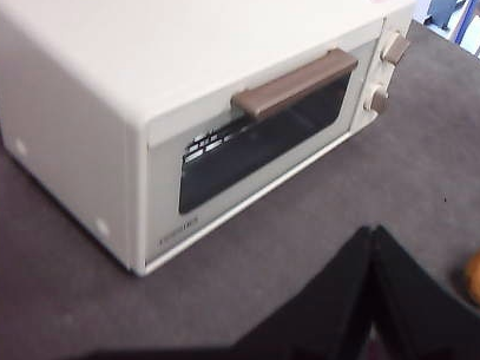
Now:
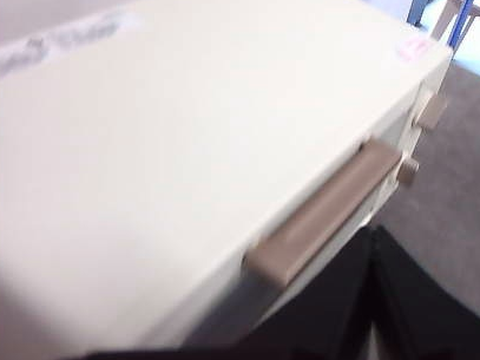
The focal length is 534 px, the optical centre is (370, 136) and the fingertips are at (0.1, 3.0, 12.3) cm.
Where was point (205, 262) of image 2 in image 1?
[198, 90]
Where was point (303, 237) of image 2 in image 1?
[274, 92]
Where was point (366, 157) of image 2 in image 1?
[330, 58]
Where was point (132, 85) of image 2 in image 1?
out of view
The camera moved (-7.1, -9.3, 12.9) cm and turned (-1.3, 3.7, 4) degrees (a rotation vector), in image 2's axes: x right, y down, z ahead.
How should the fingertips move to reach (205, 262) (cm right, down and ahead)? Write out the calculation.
Match in image 1: (198, 90)
Lens distortion: small
Corrected for the turn = (198, 90) rotated by (1.3, -3.7, -4) degrees = (155, 90)
Parallax in y = 90 - 262 = -172 px
Pixels from centre = 90 - 136 = -46 px
Depth = (focal length · move down - pixels from centre · move ahead) / parallax = (534 · (-9.3) - (-46) · 12.9) / (-172) = (-4966.2 - (-593.4)) / (-172) = -4372.8 / (-172) = 25.4 cm
Right of the camera = (x - centre x) · depth / focal length = (205 - 370) · 25.4 / 534 = -7.8 cm
Down from the camera = (y - centre y) · depth / focal length = (262 - 136) · 25.4 / 534 = 6.0 cm
From the fingertips = (right, down, depth) - fingertips = (-7.8, 6.0, 25.4) - (0.1, 3.0, 12.3) = (-7.9, 3.0, 13.1) cm
Would closing now pinch that exact spot? no
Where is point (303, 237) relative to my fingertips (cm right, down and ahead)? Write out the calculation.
Match in image 1: (274, 92)
Lens distortion: small
Corrected for the turn = (274, 92) rotated by (1.3, -3.7, -4) degrees = (234, 87)
Parallax in y = 87 - 237 = -150 px
Pixels from centre = 87 - 136 = -49 px
Depth = (focal length · move down - pixels from centre · move ahead) / parallax = (534 · (-9.3) - (-49) · 12.9) / (-150) = (-4966.2 - (-632.1)) / (-150) = -4334.1 / (-150) = 28.9 cm
Right of the camera = (x - centre x) · depth / focal length = (303 - 370) · 28.9 / 534 = -3.6 cm
Down from the camera = (y - centre y) · depth / focal length = (237 - 136) · 28.9 / 534 = 5.5 cm
From the fingertips = (right, down, depth) - fingertips = (-3.6, 5.5, 28.9) - (0.1, 3.0, 12.3) = (-3.7, 2.5, 16.6) cm
Would closing now pinch that exact spot? no
